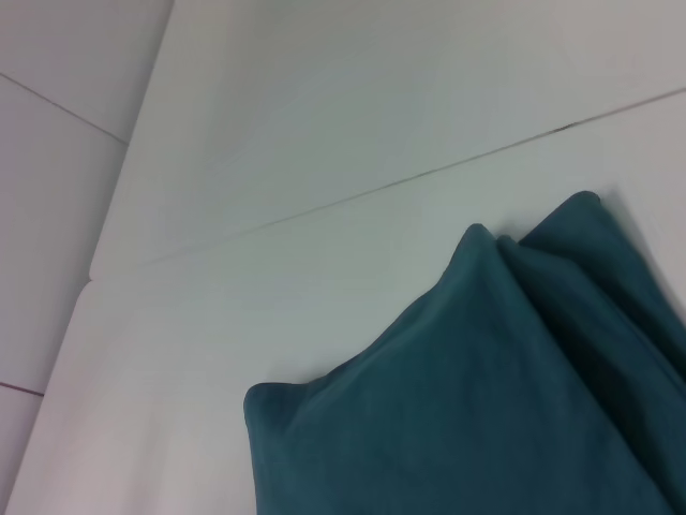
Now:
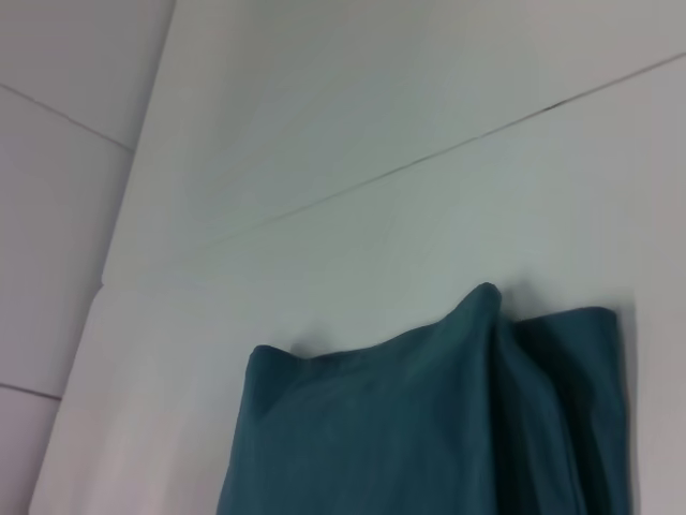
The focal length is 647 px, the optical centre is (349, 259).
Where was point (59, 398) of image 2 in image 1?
[41, 394]
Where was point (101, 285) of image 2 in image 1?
[88, 281]
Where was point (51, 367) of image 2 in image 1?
[35, 362]
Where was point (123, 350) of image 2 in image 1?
[111, 348]
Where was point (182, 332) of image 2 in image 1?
[173, 333]
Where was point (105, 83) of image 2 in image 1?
[100, 73]
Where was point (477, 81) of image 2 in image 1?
[488, 96]
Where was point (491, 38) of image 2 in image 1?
[503, 53]
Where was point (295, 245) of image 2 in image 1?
[294, 251]
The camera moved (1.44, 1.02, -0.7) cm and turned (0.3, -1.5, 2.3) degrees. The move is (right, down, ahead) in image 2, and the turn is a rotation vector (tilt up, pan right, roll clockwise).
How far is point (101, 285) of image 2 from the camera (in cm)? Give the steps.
Match in image 1: (88, 281)
Lens distortion: small
Corrected for the turn = (88, 281) rotated by (-0.3, 1.5, -2.3) degrees = (109, 294)
Shift in y = 294 - 285 = 9 px, too small to triangulate
Depth ≈ 92.8 cm
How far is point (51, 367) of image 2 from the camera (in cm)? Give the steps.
Match in image 1: (35, 362)
Lens distortion: small
Corrected for the turn = (35, 362) rotated by (-0.3, 1.5, -2.3) degrees = (60, 376)
Shift in x = 60 - 51 = 9 px, too small to triangulate
Depth ≈ 86.1 cm
